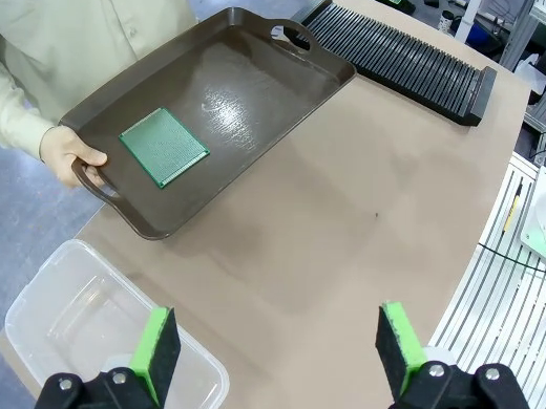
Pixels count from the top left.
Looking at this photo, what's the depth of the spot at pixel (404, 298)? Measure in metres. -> 0.572 m
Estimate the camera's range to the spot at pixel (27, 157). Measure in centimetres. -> 173.7 cm
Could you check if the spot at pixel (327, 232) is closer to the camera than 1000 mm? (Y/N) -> Y
